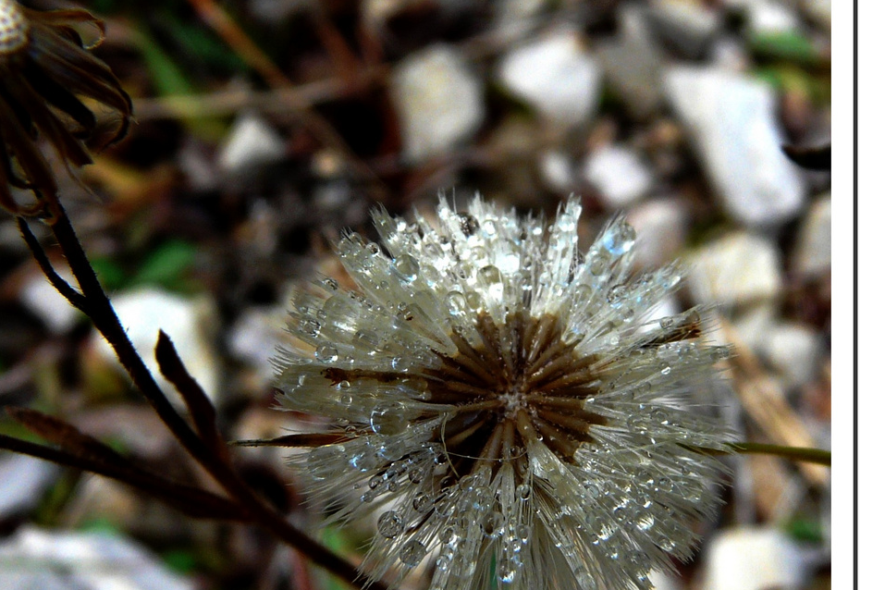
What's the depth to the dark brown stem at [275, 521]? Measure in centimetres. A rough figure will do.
Looks like 9 cm.
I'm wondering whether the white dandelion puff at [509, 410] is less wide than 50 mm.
yes
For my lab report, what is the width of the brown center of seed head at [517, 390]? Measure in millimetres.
Roughly 10 mm.
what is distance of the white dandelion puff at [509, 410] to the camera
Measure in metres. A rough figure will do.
It's 0.09 m away.
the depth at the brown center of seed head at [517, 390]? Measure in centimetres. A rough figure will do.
It's about 9 cm away.
